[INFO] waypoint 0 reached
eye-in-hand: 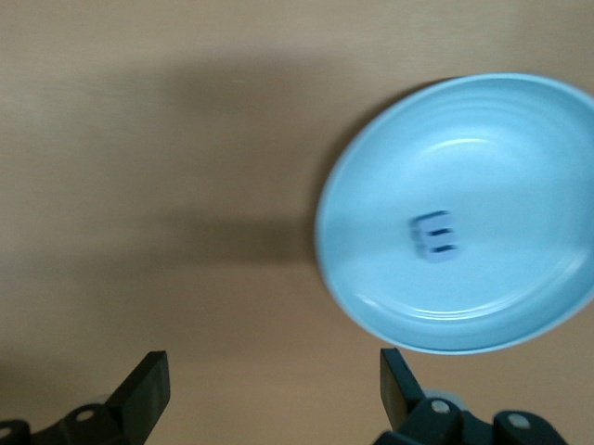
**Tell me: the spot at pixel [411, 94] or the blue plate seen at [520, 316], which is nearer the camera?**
the spot at pixel [411, 94]

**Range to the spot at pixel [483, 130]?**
224 mm

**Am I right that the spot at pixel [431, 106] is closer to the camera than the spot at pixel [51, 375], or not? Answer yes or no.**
yes

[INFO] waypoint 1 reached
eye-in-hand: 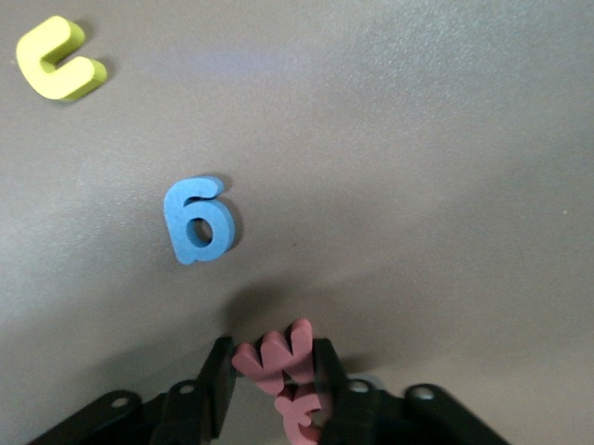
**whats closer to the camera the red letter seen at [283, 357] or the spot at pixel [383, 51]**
the spot at pixel [383, 51]

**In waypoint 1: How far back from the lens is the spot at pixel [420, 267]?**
145 mm

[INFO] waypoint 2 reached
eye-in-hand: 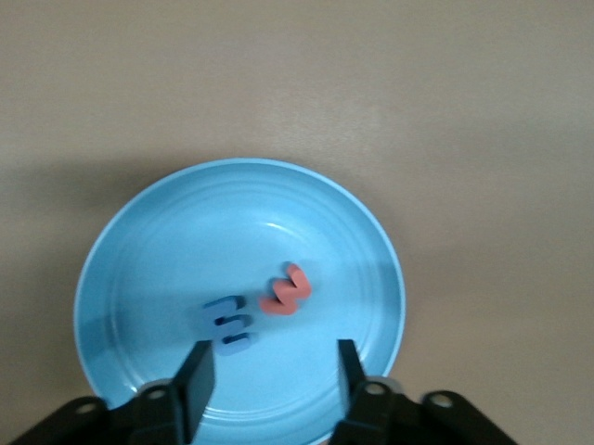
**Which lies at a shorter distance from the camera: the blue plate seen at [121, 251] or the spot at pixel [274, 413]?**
the blue plate seen at [121, 251]

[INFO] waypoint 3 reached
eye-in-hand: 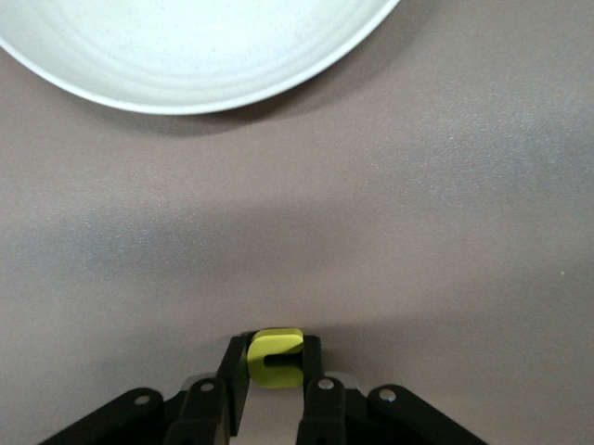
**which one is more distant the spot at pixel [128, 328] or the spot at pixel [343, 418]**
the spot at pixel [128, 328]

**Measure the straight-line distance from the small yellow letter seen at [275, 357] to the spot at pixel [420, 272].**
71 mm

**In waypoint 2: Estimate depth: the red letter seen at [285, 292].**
232 mm

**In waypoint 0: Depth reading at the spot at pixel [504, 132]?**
224 mm

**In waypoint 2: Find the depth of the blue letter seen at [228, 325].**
230 mm

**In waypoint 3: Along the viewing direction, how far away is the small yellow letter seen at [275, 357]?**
152 mm

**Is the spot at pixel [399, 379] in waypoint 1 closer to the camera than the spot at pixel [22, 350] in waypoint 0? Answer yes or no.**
yes

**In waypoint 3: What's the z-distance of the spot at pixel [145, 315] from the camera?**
165 mm

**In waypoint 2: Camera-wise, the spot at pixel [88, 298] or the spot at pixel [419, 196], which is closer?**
the spot at pixel [88, 298]

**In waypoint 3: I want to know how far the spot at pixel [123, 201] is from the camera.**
162 mm

